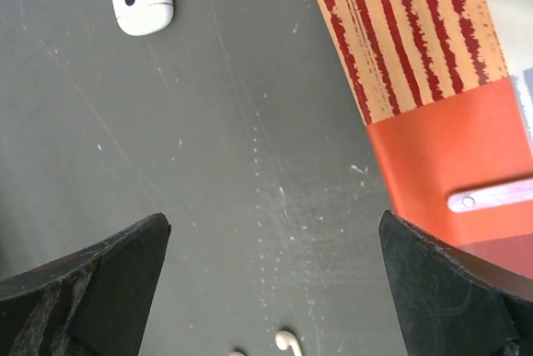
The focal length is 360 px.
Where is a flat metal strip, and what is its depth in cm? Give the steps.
Position in the image: (513, 194)
Edges: (511, 181), (515, 203)
Apparent size = √((515 - 511)² + (203 - 181)²) = 22 px
True size ≈ 1.3 cm
Distance = focal length × true size / apparent size = 360 × 1.3 / 22 = 21.3 cm
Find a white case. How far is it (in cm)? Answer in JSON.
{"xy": [143, 2], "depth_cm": 27.2}
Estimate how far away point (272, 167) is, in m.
0.284
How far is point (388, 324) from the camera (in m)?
0.272
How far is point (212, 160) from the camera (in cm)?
31.0
